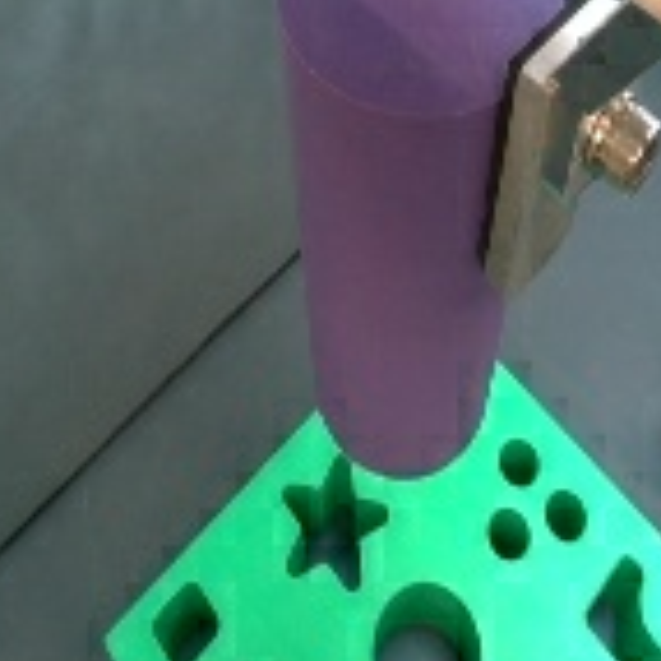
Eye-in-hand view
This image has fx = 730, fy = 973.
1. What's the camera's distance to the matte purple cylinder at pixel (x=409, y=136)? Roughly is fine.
0.11 m
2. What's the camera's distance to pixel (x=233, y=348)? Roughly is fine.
0.48 m
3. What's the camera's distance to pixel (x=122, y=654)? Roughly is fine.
0.35 m
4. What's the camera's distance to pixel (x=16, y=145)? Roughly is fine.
0.41 m
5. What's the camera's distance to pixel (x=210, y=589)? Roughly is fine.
0.36 m
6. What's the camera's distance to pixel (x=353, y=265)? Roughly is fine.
0.14 m
